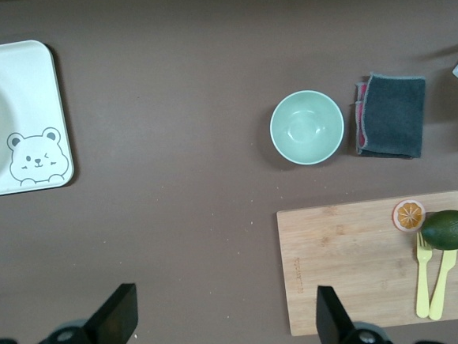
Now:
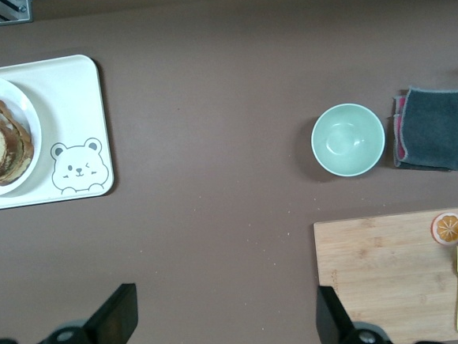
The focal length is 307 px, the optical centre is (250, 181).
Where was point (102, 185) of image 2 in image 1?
[62, 176]
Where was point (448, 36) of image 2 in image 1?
[410, 21]
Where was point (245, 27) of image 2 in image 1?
[205, 11]
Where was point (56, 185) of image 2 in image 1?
[14, 176]
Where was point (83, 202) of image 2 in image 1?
[43, 194]
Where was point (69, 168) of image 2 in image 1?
[28, 158]
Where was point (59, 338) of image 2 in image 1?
on the gripper
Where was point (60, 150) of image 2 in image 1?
[17, 140]
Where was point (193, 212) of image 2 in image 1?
[156, 202]
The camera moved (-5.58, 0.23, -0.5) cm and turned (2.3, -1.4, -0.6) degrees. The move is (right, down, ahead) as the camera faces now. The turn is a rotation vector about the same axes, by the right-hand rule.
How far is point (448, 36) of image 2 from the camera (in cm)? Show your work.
Match in image 1: (410, 21)
Lens distortion: small
Without the rotation = (410, 21) rotated by (-2.3, 1.4, 0.6) degrees = (418, 36)
Parallax in x = 418 − 448 = -30 px
Pixels from centre = 418 − 250 = 168 px
Depth = (focal length × move right − pixels from centre × move ahead) ÷ parallax = (307 × (-5.58) − 168 × (-0.5)) ÷ (-30) = (-1713.06 − (-84)) ÷ (-30) = -1629.06 ÷ (-30) = 54.3 cm
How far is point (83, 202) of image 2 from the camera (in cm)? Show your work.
Match in image 1: (43, 194)
Lens distortion: small
Without the rotation = (43, 194) rotated by (-2.3, 1.4, 0.6) degrees = (53, 204)
Parallax in x = 53 − 83 = -30 px
Pixels from centre = 53 − 250 = -197 px
Depth = (focal length × move right − pixels from centre × move ahead) ÷ parallax = (307 × (-5.58) − (-197) × (-0.5)) ÷ (-30) = (-1713.06 − 98.5) ÷ (-30) = -1811.56 ÷ (-30) = 60.4 cm
